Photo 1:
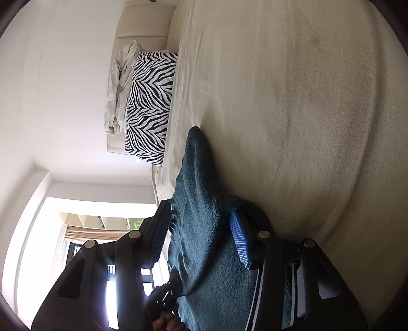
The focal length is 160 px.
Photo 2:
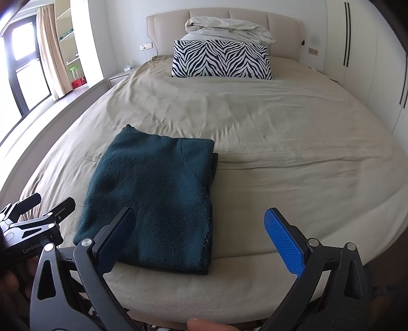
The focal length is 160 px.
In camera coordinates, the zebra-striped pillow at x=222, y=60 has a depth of 74 cm.
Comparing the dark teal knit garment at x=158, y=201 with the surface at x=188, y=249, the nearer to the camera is the surface at x=188, y=249.
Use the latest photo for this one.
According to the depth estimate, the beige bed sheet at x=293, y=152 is 31 cm from the camera.
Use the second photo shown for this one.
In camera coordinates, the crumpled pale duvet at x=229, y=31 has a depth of 75 cm.
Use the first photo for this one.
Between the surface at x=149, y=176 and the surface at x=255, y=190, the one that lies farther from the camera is the surface at x=149, y=176.
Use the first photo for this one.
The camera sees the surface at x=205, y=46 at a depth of 20 cm.
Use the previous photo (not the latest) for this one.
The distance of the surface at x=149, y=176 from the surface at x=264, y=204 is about 228 cm.
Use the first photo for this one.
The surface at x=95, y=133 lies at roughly 167 cm from the camera.
